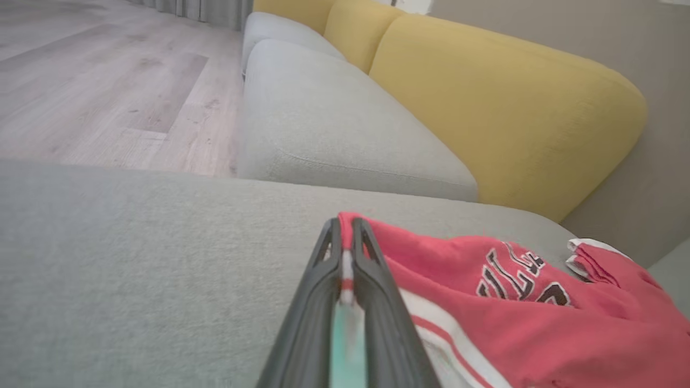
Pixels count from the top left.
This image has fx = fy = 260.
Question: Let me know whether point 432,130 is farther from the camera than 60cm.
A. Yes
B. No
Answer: A.

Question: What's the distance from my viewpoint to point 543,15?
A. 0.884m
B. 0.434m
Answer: A.

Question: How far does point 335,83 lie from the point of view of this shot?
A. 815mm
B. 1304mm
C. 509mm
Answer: A.

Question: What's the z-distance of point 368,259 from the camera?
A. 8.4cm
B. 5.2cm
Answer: A.

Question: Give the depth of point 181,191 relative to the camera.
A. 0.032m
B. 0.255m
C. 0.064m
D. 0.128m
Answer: B.

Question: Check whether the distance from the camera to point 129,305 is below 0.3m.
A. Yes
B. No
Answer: A.

